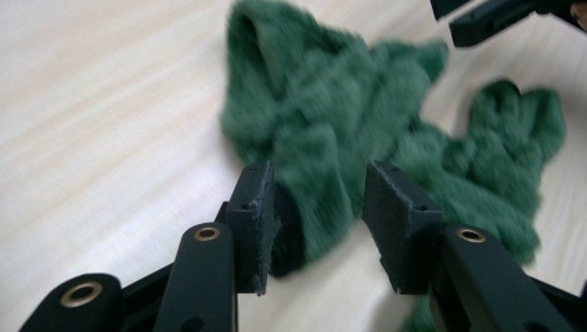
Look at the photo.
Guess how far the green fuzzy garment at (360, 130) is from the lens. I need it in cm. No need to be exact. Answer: 19 centimeters.
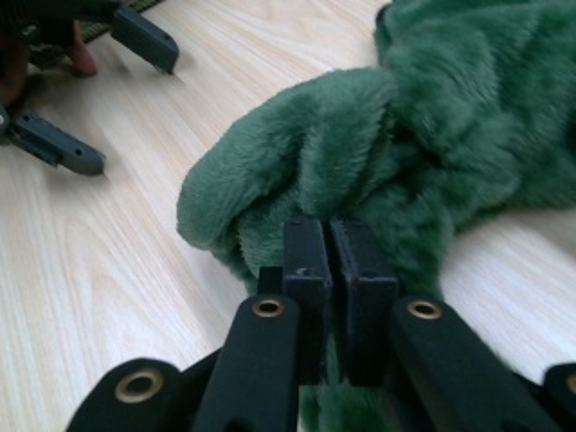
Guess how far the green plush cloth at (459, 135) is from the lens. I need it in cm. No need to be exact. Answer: 13 centimeters.
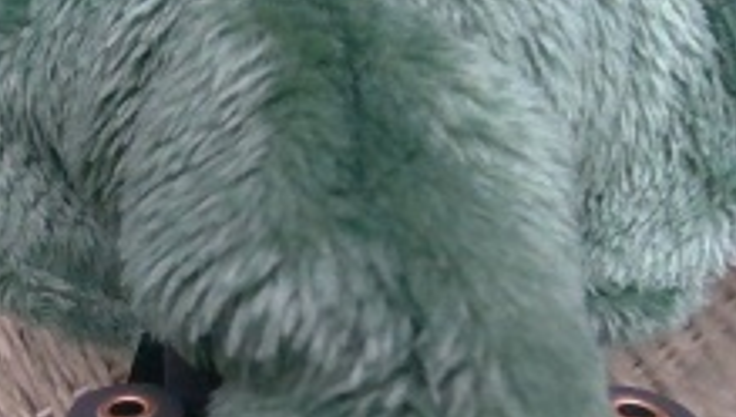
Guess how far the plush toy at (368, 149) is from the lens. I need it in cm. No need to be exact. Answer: 7 centimeters.
